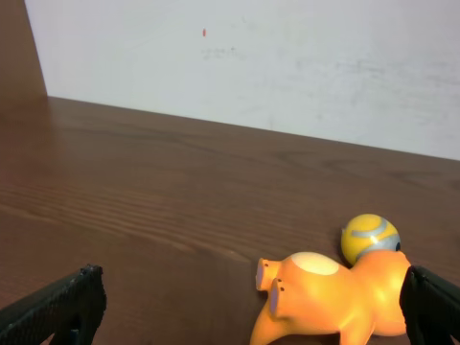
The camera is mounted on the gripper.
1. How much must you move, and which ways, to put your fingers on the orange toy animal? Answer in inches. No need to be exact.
right 2 inches / down 4 inches / forward 3 inches
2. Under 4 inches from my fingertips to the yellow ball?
nope
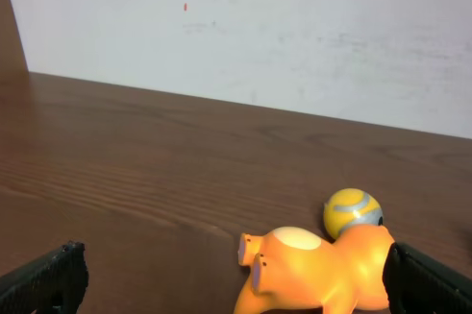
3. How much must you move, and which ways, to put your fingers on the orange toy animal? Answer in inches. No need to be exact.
right 2 inches / down 4 inches / forward 3 inches
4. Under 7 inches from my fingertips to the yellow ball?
nope
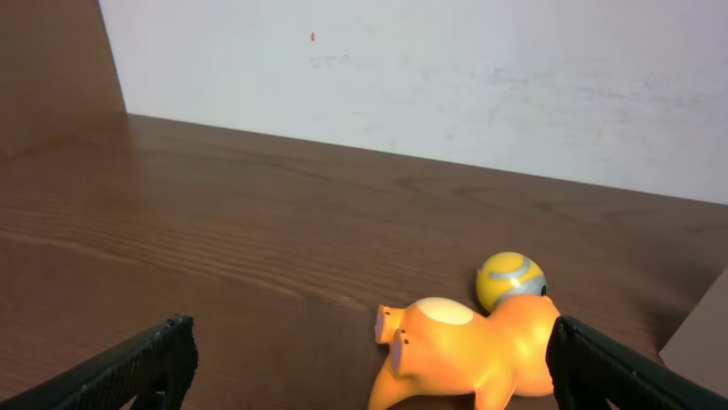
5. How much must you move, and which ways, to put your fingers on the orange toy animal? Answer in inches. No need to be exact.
right 2 inches / down 4 inches / forward 3 inches
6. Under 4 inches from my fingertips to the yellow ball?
nope
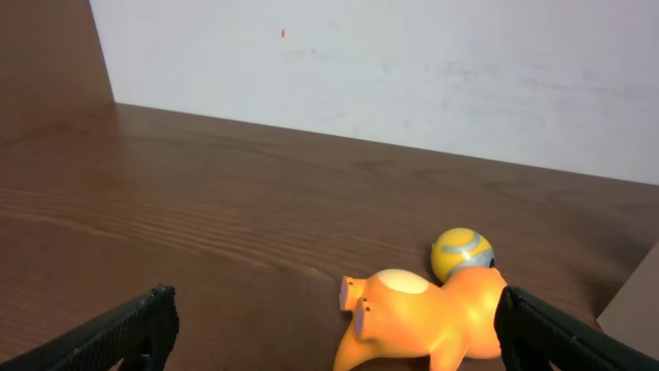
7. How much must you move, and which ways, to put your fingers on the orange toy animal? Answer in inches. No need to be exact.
right 2 inches / down 4 inches / forward 3 inches
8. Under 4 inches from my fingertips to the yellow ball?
nope
